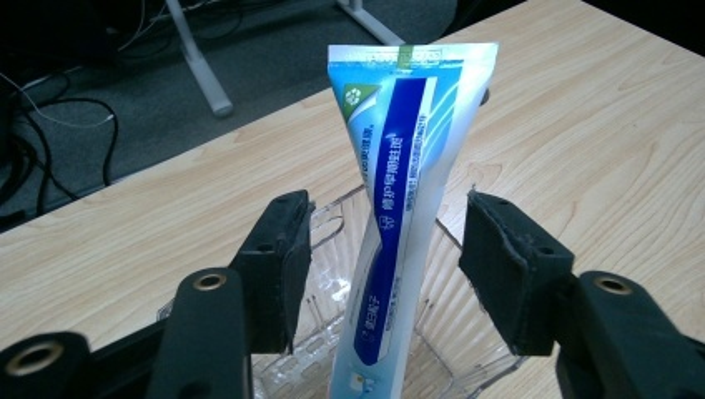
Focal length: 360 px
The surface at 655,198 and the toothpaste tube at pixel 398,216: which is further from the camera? The surface at 655,198 is the more distant one.
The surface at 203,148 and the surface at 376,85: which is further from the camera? The surface at 203,148 is the more distant one.
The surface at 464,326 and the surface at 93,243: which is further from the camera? The surface at 93,243 is the more distant one.
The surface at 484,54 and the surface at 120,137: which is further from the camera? The surface at 120,137 is the more distant one.
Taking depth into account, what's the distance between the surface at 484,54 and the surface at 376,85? Approximately 3.5 centimeters.
